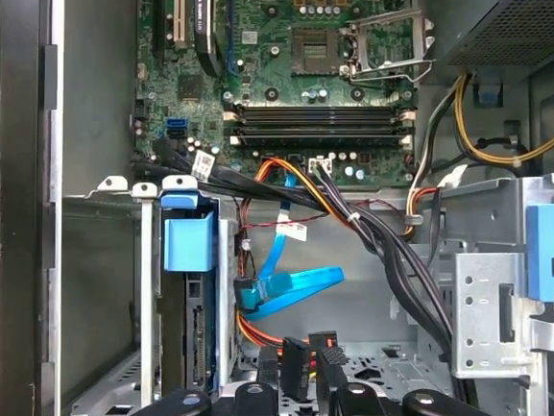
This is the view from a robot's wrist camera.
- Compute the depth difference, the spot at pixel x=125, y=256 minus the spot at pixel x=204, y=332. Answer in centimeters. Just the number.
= 12.6
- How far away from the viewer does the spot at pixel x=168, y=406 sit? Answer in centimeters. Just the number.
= 10.1
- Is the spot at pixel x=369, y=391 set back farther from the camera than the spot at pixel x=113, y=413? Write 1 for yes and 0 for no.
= 0
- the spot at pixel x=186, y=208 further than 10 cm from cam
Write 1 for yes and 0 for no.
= 1
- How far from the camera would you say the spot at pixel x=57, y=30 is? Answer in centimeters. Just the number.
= 18.4
